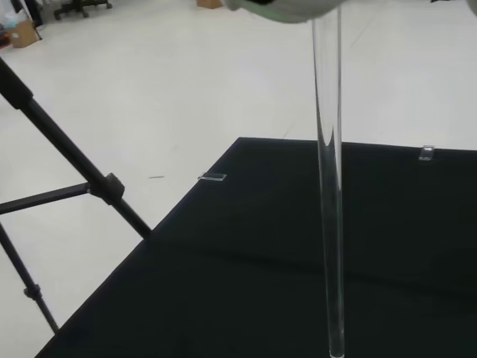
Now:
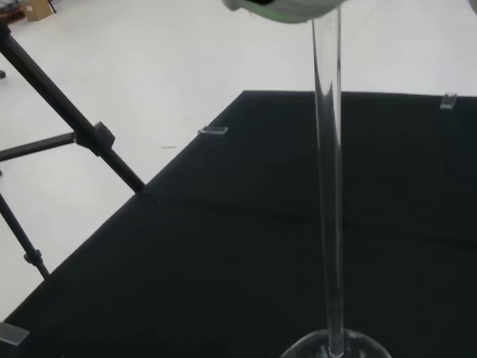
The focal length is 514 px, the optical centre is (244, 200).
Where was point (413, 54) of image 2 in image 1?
[391, 88]
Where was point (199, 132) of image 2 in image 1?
[199, 178]
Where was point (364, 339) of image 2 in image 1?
out of view
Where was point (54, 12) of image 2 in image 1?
[40, 39]
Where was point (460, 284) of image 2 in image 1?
[441, 330]
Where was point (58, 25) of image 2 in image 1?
[44, 52]
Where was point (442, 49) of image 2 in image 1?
[419, 84]
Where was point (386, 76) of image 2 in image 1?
[365, 109]
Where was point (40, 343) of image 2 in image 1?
out of view
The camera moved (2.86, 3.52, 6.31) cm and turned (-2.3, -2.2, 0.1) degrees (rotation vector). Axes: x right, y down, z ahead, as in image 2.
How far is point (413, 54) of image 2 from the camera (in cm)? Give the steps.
Match in image 1: (391, 88)
Lens distortion: small
Corrected for the turn = (391, 88) rotated by (2.3, 2.2, -0.1) degrees = (414, 64)
Shift in y = 64 - 54 = 10 px
Pixels from centre = 64 - 200 = -136 px
Depth = (focal length * move down - pixels from centre * move ahead) / shift = (514 * 3.52 - (-136) * 6.31) / 10 = (1809.28 - (-858.16)) / 10 = 2667.44 / 10 = 266.7 cm
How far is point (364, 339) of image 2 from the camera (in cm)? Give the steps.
Match in image 1: out of view, so can't triangulate
Depth by eye: about 31.9 cm
